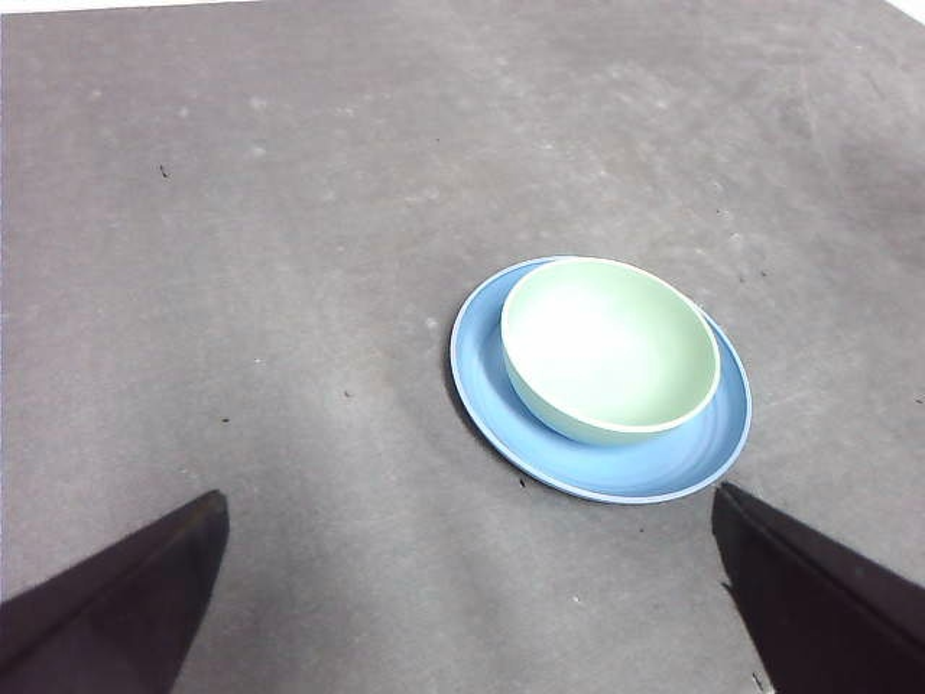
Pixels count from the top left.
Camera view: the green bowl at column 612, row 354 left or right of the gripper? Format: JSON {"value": "right"}
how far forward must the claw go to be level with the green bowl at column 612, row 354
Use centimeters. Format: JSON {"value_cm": 32.4}
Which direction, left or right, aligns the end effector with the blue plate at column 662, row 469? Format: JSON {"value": "right"}
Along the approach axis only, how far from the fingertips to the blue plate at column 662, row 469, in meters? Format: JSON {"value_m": 0.250}
